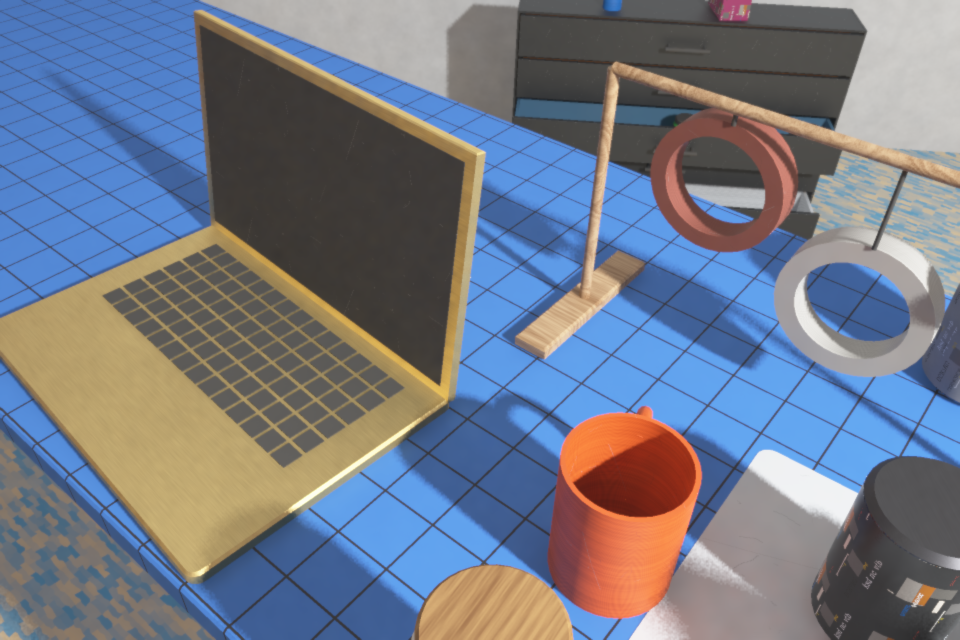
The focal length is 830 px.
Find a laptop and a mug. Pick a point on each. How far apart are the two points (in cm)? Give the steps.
Laptop: pixel (266, 310), depth ≈ 69.8 cm
Mug: pixel (629, 484), depth ≈ 53.6 cm
Offset across the image ≈ 30.0 cm
Depth offset = 69.8 − 53.6 = 16.2 cm
Distance = √(offset across the image² + depth offset²) = √(30.0² + 16.2²) = 34.1 cm
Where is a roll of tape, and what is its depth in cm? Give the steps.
Position in the image: (763, 154)
Edges: (652, 159), (792, 206)
Span in the image = √((792 − 652)² + (206 − 159)²) = 148 px
True span ≈ 10.4 cm
Depth = focal length × true span / span in the image = 830 × 10.4 / 148 = 58.3 cm
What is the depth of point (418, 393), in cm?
62.7
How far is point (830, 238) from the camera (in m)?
0.56
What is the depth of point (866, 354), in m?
0.58
